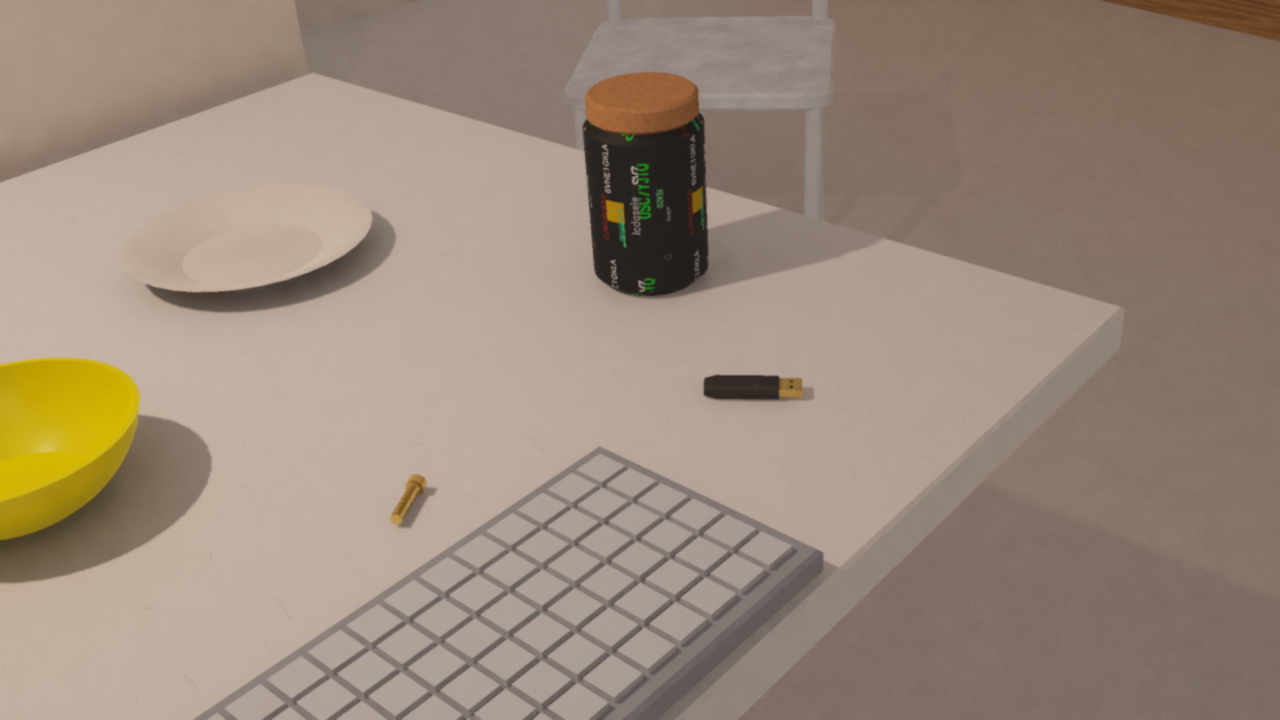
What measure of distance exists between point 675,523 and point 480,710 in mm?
132

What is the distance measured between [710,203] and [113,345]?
389 mm

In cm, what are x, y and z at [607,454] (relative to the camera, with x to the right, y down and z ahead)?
(-1.5, 4.5, 62.8)

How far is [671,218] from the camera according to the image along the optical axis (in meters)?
0.76

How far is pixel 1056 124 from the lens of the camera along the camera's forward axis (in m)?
3.14

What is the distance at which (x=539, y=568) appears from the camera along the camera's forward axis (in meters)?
0.56

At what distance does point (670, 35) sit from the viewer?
7.840 ft

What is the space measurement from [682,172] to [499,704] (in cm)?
35.8

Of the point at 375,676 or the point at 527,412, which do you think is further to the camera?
the point at 527,412

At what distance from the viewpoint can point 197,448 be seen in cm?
67.7

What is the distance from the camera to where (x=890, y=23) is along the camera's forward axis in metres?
3.87

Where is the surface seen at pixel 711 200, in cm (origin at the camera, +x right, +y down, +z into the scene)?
(4.9, -10.9, 90.2)

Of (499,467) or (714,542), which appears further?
(499,467)

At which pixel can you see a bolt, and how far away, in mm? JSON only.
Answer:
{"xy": [408, 497], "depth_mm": 619}

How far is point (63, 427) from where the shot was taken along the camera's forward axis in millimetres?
677

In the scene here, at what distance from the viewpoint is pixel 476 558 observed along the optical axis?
0.56m

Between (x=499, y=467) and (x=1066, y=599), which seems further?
(x=1066, y=599)

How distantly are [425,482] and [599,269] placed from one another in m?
0.21
